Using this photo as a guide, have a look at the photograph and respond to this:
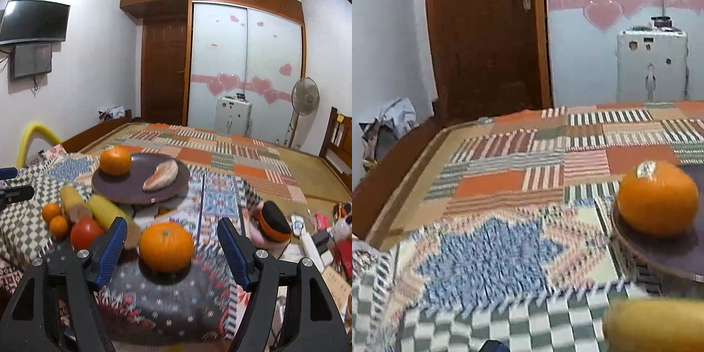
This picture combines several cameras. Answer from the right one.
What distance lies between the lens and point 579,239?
0.31m

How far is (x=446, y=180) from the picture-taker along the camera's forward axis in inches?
38.29

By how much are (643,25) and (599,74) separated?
43.6 centimetres

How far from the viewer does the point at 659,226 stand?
9.97 inches

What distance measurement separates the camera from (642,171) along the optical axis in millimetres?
265

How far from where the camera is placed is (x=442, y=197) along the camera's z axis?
34.76 inches

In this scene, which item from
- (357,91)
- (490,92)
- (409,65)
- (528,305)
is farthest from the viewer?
(490,92)

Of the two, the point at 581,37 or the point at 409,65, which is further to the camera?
the point at 409,65

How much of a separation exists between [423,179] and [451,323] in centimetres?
82.3

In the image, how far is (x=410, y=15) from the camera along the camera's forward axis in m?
2.48

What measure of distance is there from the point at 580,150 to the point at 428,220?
1.483 ft

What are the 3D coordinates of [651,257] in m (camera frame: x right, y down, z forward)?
(0.089, 0.059, 0.239)

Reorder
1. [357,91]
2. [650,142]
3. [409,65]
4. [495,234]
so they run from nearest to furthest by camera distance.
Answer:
[495,234], [650,142], [357,91], [409,65]

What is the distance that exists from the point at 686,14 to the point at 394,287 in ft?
7.12

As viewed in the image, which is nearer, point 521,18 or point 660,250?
point 660,250

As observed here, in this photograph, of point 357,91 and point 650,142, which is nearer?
point 650,142

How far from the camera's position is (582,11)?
196.7 cm

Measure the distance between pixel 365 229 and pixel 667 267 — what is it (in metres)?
0.73

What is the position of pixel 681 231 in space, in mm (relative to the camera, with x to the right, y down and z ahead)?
(120, 42, 258)

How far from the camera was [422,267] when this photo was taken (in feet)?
1.04

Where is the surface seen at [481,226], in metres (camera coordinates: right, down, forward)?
(-0.049, 0.051, 0.370)

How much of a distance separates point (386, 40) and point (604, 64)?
4.742 ft

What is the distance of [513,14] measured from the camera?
99.62 inches
